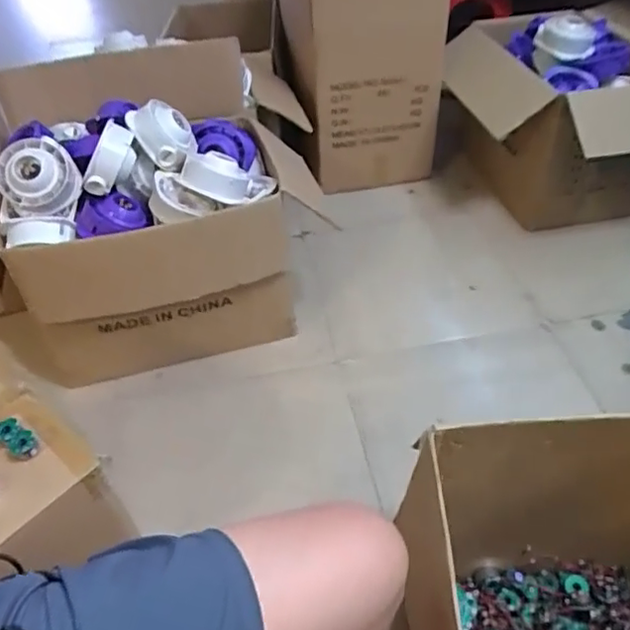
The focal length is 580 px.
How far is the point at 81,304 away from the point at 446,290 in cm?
89.2

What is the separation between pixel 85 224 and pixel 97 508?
1.852 feet

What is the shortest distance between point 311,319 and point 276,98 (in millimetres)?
674

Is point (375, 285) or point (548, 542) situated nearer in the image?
point (548, 542)

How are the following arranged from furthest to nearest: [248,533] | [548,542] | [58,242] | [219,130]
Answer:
[219,130], [58,242], [548,542], [248,533]

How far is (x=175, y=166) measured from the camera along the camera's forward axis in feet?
3.822

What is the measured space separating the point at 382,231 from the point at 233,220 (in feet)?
2.077

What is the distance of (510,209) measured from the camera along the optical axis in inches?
72.80

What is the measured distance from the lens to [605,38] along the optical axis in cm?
159.3

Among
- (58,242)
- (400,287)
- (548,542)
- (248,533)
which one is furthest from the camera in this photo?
(400,287)

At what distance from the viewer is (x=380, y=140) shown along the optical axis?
1834 millimetres

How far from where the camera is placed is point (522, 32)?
6.067 feet

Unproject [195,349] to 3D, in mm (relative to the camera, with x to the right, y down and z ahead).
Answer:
(-283, 80, 1378)

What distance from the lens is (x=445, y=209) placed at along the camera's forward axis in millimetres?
1715

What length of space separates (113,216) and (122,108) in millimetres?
232

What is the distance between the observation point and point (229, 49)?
126.8 centimetres

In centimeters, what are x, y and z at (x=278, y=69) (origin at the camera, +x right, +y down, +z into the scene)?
(-12.0, -81.1, 189.5)

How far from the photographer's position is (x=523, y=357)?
1.415m

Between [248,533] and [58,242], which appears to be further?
[58,242]

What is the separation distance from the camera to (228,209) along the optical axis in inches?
43.64

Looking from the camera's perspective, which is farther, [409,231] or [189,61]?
[409,231]

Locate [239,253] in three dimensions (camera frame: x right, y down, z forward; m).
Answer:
(-0.146, -0.120, 1.116)

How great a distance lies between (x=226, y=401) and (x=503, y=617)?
2.218 ft
